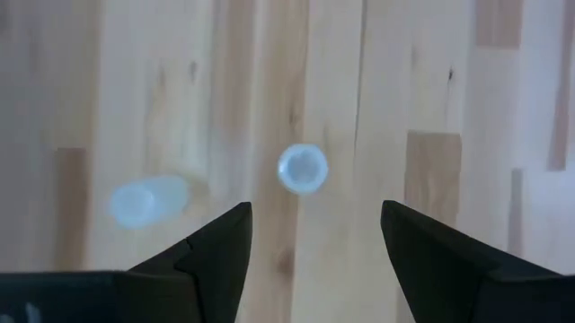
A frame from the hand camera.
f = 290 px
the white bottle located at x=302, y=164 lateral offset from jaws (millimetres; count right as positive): -3
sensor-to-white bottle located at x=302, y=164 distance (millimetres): 184
